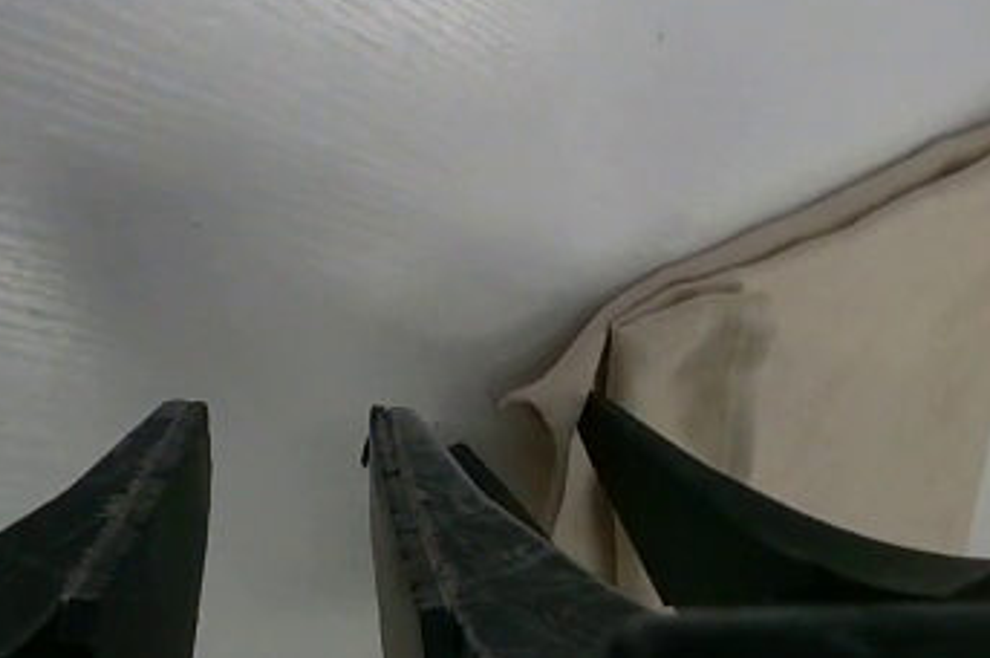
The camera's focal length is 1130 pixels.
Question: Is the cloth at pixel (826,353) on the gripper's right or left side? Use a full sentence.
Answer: The side of the gripper that the cloth at pixel (826,353) is on is the right.

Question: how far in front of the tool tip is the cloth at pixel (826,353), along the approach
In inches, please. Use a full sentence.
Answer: Looking down the gripper's axis, the fingertips are behind the cloth at pixel (826,353) by 6 inches.

